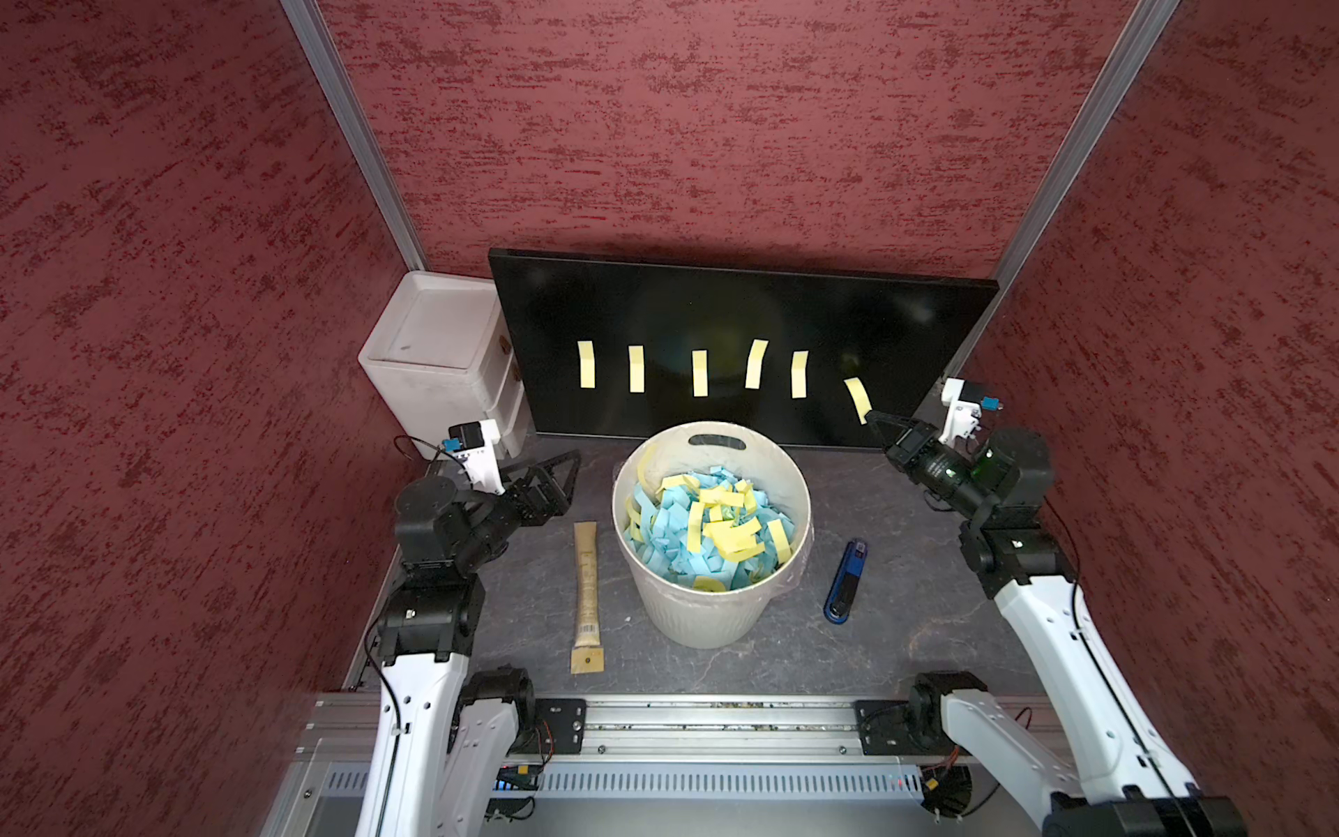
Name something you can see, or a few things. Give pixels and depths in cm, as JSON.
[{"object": "beige plastic waste bin", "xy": [692, 617], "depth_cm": 68.7}]
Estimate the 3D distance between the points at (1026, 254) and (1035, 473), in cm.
68.9
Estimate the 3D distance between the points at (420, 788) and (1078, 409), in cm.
105.2
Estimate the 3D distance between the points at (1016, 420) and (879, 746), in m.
0.683
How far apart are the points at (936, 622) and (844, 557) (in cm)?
17.7
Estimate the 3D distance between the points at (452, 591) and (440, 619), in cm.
2.8
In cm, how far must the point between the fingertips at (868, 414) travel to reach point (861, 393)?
3.4
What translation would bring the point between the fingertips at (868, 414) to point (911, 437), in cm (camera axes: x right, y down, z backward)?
3.3, 3.0, 6.3
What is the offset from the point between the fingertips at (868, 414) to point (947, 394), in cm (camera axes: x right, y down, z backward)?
7.9, -2.6, 6.2
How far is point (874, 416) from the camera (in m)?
0.704
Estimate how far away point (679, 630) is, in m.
0.808
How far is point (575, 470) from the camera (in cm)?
64.4
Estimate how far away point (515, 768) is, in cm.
72.6
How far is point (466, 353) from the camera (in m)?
0.913
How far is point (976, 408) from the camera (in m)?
0.632
